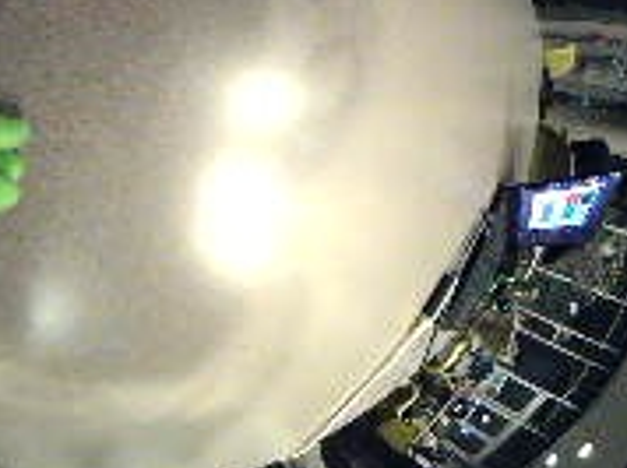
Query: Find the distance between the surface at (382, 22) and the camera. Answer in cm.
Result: 12.1
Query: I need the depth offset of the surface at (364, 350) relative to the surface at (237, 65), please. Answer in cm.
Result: 19.0
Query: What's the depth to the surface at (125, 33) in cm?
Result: 5.3
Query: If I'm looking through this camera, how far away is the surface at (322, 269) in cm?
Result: 16.5
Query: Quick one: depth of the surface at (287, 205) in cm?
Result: 12.7
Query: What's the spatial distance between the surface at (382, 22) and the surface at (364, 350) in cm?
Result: 27.9
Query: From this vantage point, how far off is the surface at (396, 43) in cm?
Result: 13.5
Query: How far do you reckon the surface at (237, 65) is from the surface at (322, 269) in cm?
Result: 12.2
